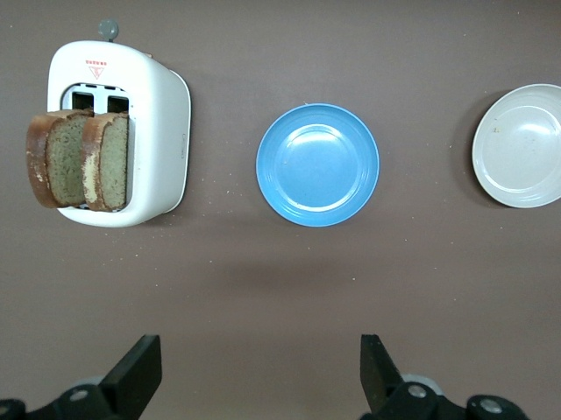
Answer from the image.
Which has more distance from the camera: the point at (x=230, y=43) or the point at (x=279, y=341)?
point at (x=279, y=341)
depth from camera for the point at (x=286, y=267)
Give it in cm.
60.3
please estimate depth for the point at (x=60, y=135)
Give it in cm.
35.1
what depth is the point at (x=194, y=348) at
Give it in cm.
63.0
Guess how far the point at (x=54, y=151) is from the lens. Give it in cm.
34.6
